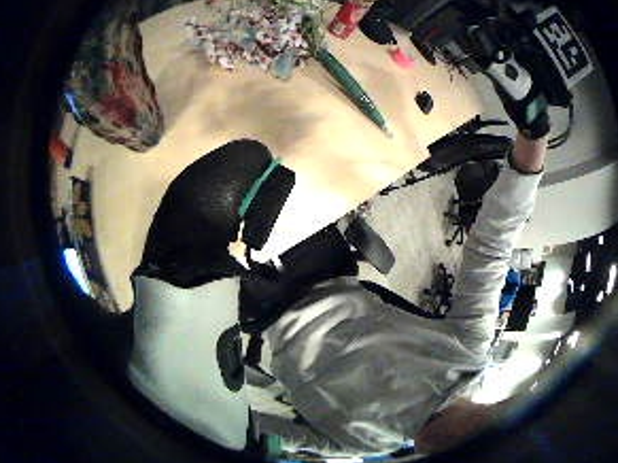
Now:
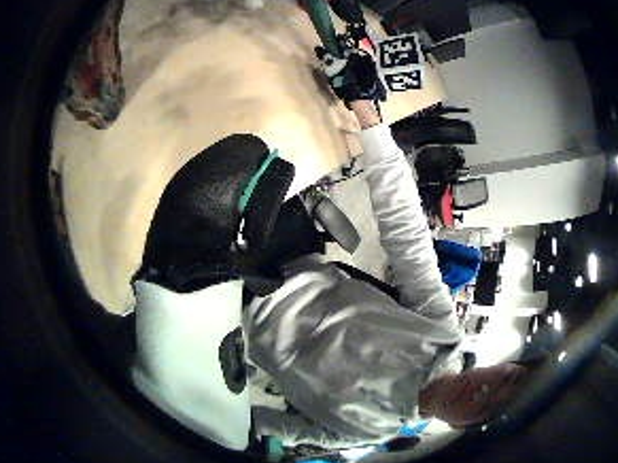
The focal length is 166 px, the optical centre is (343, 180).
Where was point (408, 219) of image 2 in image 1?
moved
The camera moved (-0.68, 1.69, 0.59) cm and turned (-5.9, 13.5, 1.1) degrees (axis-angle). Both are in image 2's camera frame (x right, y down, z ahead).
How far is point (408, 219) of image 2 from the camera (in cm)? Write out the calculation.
Same point in image 1: it moved, so can't triangulate
Depth by eye ≈ 34.3 cm
